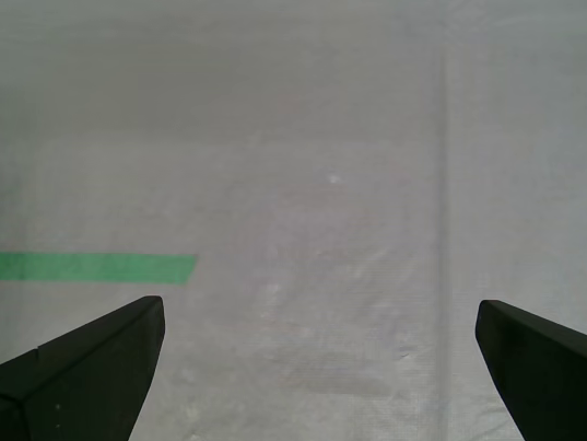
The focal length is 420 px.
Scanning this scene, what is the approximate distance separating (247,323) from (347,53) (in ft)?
0.625

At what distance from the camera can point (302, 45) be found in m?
0.287

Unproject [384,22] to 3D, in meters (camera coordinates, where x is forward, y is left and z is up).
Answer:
(0.288, -0.061, 0.132)

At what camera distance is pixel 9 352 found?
27.4cm

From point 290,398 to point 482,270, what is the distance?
149 millimetres

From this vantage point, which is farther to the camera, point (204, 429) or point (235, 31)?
point (235, 31)

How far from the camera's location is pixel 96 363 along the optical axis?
0.073 m

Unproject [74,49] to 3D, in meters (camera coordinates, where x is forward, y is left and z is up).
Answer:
(0.290, 0.150, 0.117)

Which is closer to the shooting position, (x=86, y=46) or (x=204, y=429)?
(x=204, y=429)

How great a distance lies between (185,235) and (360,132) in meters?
0.134

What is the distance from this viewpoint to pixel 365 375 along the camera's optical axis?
0.876ft

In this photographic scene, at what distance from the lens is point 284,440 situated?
265 millimetres

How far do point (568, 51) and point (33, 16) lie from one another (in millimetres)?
364

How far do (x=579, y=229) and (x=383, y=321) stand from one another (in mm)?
140

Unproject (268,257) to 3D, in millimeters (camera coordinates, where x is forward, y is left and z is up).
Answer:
(275, 16, -24)

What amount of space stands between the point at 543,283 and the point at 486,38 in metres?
0.165

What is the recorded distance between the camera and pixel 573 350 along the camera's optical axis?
0.076 m

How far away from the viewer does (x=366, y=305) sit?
27.1cm

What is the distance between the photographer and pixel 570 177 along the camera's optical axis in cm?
27.7

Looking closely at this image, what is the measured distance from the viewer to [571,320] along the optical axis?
267mm
